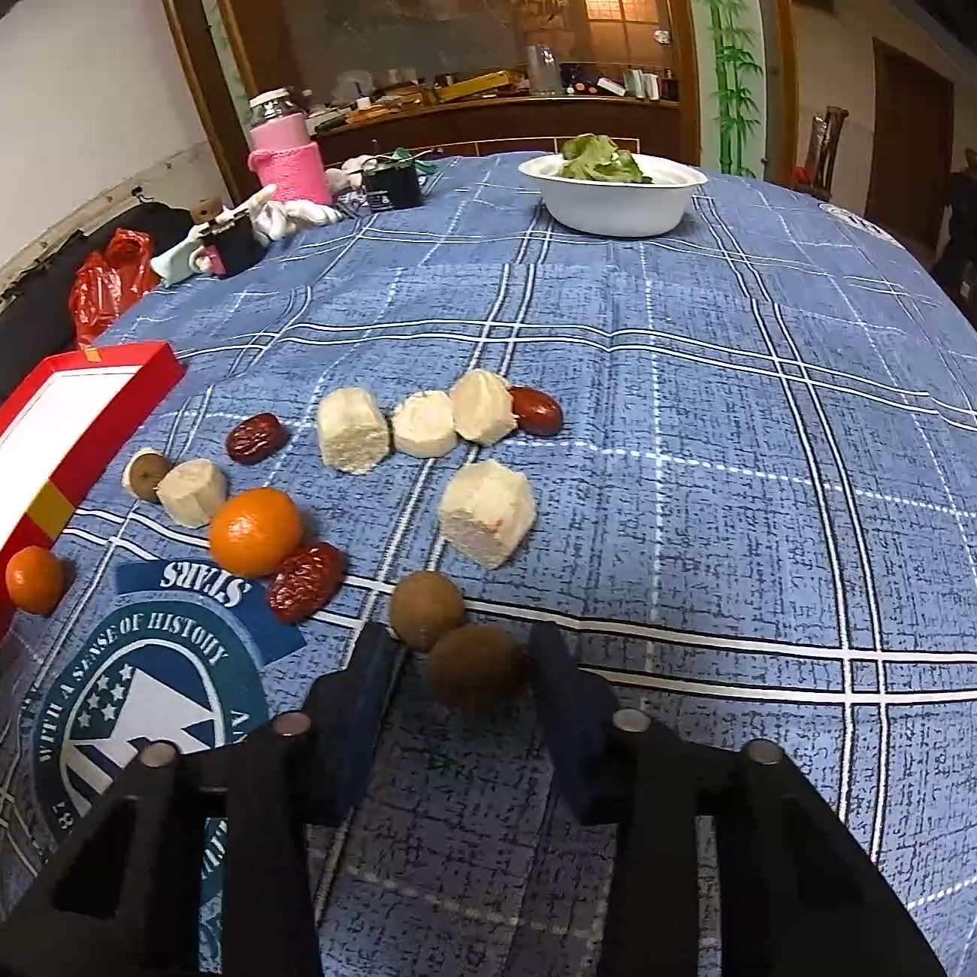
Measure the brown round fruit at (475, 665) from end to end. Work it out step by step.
Real size: about 2.4 cm
Edges: (434, 686), (520, 643)
Size in pixels = sqrt((520 - 434)^2 + (686 - 643)^2) = 96 px
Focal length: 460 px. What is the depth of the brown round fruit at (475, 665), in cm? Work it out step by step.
Depth = focal length * real size / size in pixels = 460 * 2.4 / 96 = 11.5 cm
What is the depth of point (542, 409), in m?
0.168
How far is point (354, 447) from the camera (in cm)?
17.1
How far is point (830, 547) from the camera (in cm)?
12.6
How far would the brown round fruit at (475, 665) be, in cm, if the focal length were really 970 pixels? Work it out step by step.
Depth = focal length * real size / size in pixels = 970 * 2.4 / 96 = 24.2 cm
